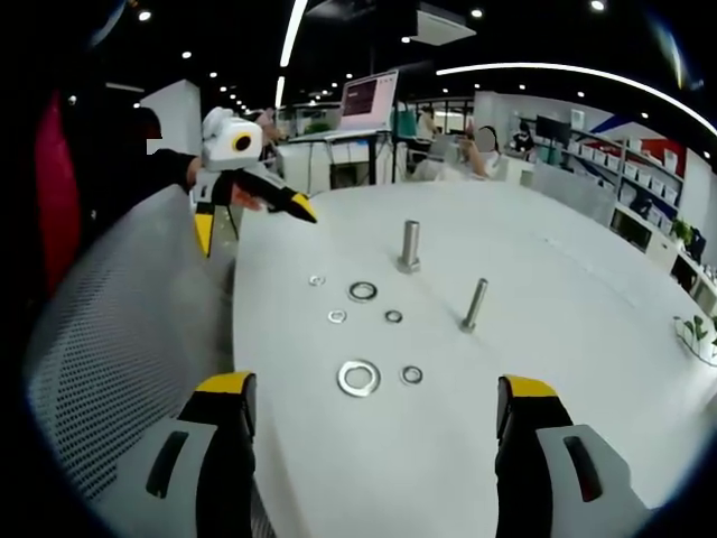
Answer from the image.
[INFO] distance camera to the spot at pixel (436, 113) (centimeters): 398.1
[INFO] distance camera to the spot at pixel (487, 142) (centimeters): 179.1
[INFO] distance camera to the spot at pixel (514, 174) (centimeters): 258.1
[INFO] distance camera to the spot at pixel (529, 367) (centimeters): 17.8
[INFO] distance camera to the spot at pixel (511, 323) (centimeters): 22.8
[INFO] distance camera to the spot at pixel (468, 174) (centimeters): 190.3
